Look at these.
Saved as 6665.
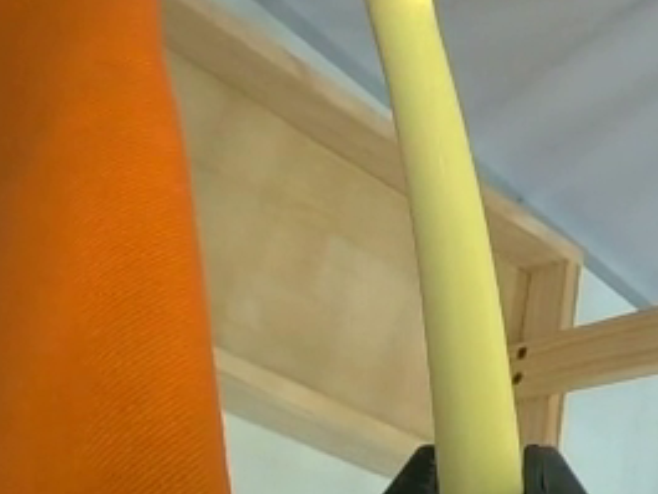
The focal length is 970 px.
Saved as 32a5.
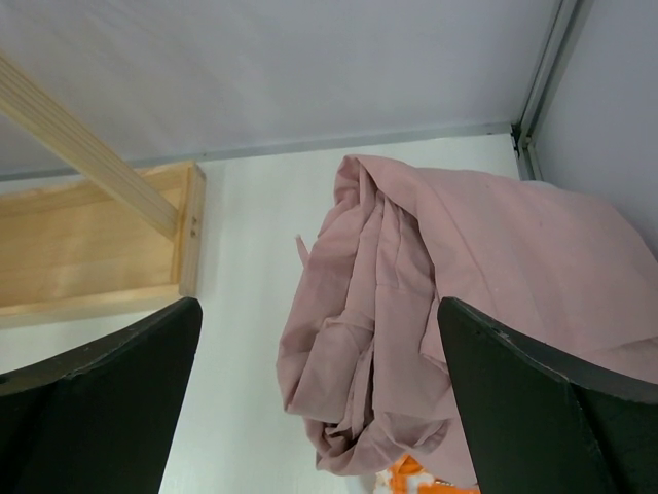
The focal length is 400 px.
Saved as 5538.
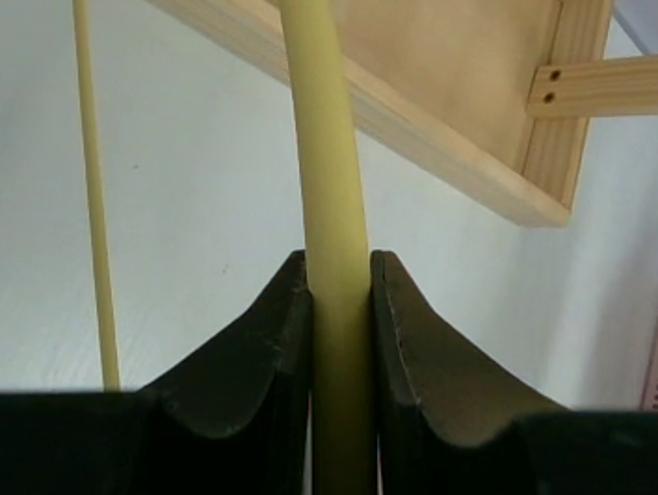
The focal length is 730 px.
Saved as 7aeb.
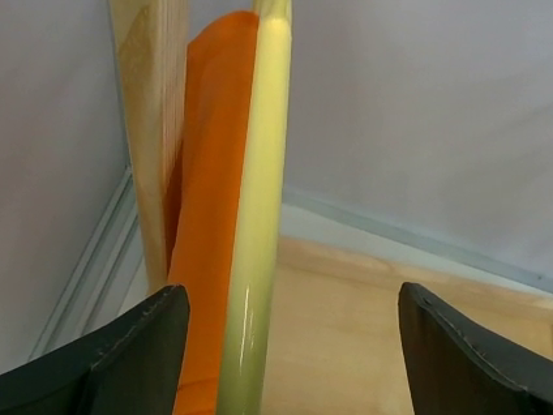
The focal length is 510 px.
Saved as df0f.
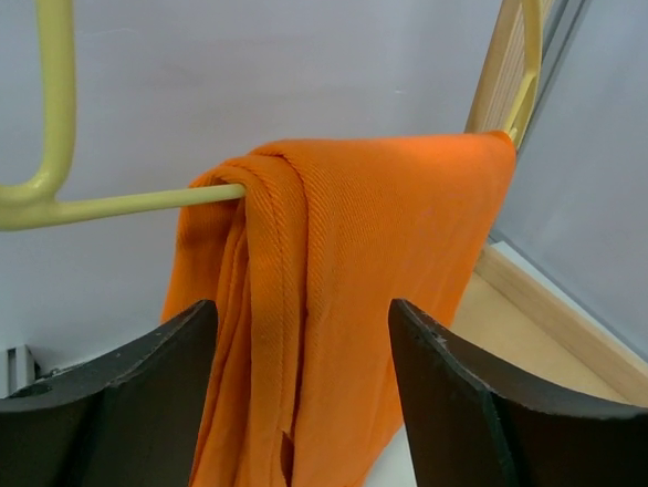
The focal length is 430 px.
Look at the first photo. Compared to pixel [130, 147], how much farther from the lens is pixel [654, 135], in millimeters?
527

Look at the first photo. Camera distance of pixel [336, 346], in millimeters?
693

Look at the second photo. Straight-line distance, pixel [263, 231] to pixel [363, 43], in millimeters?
310

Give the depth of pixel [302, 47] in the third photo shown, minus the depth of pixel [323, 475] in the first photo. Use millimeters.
-529

